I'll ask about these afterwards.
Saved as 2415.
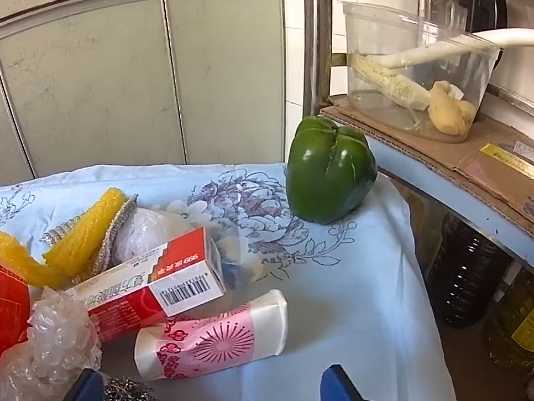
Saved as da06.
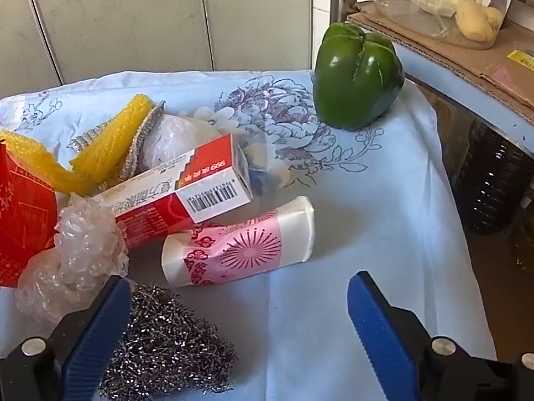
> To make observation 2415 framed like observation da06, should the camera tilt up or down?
down
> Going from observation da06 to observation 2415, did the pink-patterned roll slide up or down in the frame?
down
